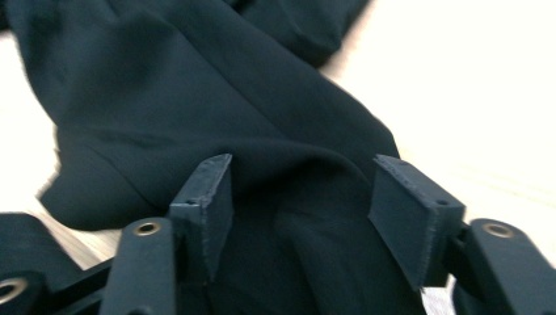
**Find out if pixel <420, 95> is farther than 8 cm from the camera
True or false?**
True

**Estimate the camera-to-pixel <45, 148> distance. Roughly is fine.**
Around 19 cm

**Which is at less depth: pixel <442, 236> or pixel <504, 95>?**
Pixel <442, 236>

